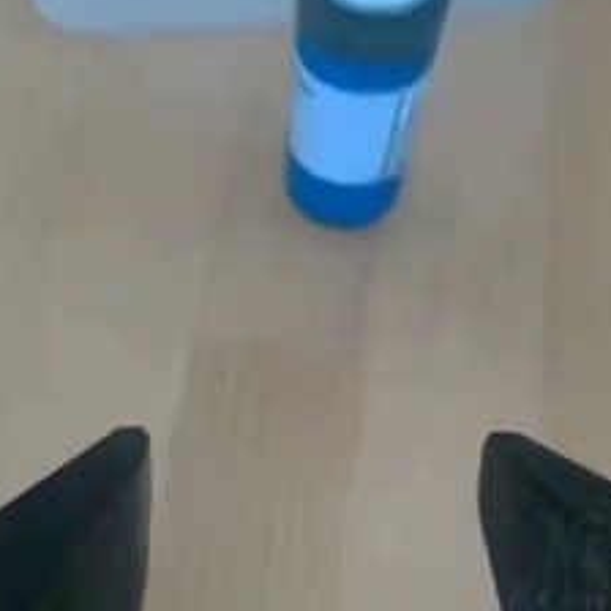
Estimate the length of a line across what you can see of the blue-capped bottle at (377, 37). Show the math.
Physical size ~ 3.2 cm
Opposite edges: (295, 32), (436, 41)
Apparent size = sqrt((436 - 295)**2 + (41 - 32)**2) = 141 px
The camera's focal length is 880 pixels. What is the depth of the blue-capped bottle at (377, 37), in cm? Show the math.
Depth = focal length * physical size / apparent size = 880 * 3.2 / 141 = 20.0 cm
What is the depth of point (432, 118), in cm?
27.3
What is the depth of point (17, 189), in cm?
26.4
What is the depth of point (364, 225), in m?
0.26
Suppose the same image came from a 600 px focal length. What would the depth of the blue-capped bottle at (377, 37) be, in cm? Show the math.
Depth = focal length * physical size / apparent size = 600 * 3.2 / 141 = 13.6 cm
